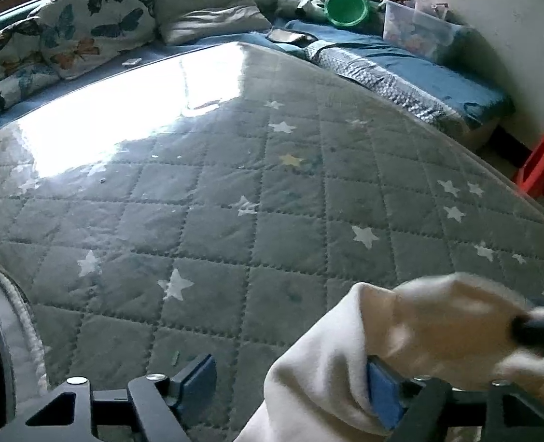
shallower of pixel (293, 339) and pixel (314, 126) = pixel (293, 339)
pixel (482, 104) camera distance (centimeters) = 126.6
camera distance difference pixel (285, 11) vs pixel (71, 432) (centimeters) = 175.8
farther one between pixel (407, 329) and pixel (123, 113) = pixel (123, 113)
